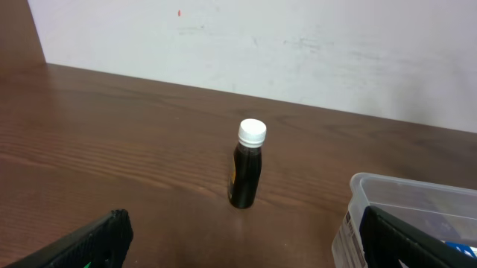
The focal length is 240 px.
1. How far is the fingertip position from the dark bottle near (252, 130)? Use a full sentence.
The separation between the fingertips and the dark bottle measures 16.9 cm.
2. Should the TCP slide left or right to align with the container near (436, 207)? Use a full sentence.
To center on the container near (436, 207), the arm must translate right.
3. Tell me whether the jaws would still fall short of the container near (436, 207) once pushed 6.1 cm along their axis. (Y/N)
Y
